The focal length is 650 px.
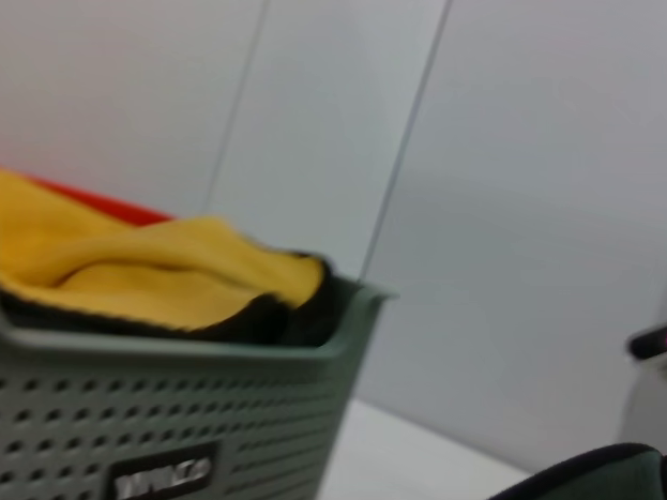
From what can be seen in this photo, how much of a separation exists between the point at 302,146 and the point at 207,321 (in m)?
0.483

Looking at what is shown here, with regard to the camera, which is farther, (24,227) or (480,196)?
(480,196)

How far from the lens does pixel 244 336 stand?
0.291 metres

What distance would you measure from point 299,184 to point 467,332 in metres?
0.328

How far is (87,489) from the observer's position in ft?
0.728

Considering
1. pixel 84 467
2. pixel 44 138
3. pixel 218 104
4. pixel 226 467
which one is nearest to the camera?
pixel 84 467

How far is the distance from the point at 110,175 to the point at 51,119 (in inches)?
2.68

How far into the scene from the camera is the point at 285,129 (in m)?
0.714

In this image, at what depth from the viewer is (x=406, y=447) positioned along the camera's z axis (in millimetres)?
830

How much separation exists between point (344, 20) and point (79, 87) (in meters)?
0.368

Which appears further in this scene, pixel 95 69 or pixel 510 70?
pixel 510 70

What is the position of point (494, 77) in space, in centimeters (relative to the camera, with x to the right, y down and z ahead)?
(22.8, -24.6, 94.0)

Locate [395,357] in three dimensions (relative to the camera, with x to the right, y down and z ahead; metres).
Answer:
(0.089, 0.154, 0.938)

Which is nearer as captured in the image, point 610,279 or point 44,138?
point 44,138

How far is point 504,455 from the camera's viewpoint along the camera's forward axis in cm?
87.5

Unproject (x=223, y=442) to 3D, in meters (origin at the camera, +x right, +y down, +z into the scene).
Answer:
(-0.047, 0.082, 0.278)

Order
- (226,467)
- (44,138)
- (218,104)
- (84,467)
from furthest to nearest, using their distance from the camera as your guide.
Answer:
(218,104) → (44,138) → (226,467) → (84,467)

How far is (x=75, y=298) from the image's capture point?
27.9cm

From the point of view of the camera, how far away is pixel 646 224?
2.768 ft

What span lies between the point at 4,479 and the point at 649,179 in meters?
0.838

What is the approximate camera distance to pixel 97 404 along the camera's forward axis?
0.217 m

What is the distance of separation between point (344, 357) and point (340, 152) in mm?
514

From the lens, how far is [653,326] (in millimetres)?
820
